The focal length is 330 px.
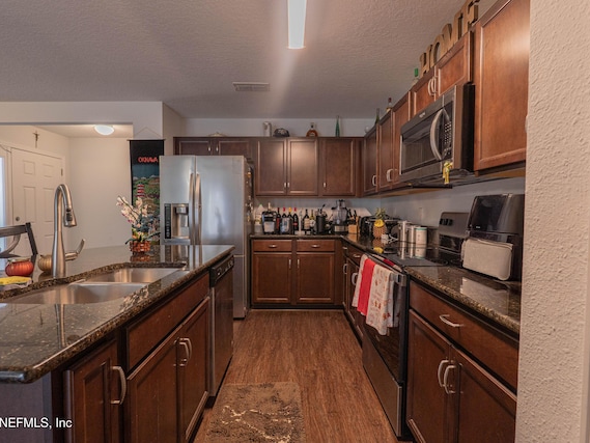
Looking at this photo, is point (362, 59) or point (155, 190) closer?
point (362, 59)

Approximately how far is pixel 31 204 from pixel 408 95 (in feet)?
17.9

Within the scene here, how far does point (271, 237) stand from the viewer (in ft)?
12.7

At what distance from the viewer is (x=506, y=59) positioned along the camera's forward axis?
1.36 m

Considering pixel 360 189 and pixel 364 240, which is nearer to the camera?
pixel 364 240

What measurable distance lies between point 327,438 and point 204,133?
383 cm

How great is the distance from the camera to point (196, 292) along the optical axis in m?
1.66

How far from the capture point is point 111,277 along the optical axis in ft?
5.56

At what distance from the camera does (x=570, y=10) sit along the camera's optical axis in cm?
54

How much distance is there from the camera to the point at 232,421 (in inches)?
73.6

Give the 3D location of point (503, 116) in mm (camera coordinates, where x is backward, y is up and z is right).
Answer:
(-1378, 434, 863)

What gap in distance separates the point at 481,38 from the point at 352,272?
88.6 inches

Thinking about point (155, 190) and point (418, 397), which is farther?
point (155, 190)

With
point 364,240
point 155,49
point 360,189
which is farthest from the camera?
point 360,189

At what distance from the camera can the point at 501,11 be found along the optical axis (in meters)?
1.39

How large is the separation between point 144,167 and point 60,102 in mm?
1217

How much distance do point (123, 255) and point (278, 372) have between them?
4.50 ft

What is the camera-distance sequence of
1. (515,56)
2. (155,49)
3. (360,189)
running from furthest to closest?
(360,189), (155,49), (515,56)

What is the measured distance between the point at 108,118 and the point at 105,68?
1.06 meters

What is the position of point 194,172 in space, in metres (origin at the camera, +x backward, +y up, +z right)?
(-3.50, 0.52, -1.08)

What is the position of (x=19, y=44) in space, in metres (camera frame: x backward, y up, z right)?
(-2.43, 1.33, -2.07)

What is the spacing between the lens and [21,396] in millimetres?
696

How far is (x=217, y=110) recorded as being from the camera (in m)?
4.04
